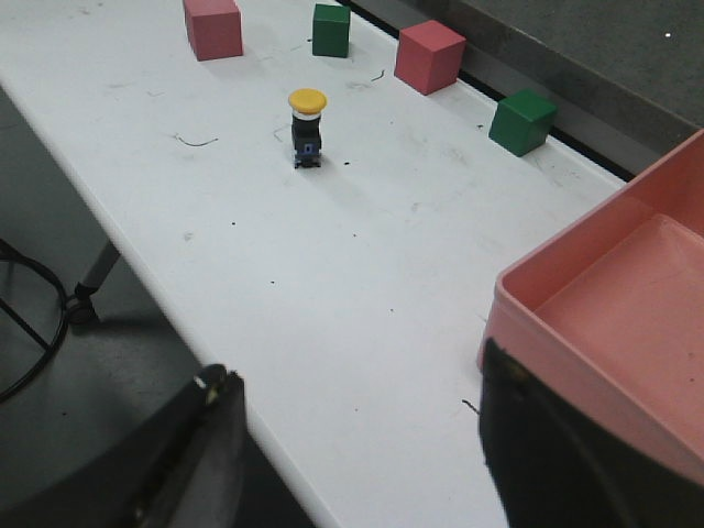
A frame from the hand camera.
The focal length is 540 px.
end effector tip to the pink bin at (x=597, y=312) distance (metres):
0.425
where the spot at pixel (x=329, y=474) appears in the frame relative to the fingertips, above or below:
below
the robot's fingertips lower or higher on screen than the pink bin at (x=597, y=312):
lower
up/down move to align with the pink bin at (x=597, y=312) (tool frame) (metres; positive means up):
-0.149
